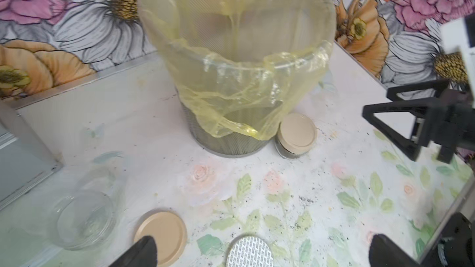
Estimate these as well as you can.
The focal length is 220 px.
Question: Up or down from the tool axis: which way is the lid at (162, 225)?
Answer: down

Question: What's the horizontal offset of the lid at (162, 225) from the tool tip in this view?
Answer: 6.9 inches left

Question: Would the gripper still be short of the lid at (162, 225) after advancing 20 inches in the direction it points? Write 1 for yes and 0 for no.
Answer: 0

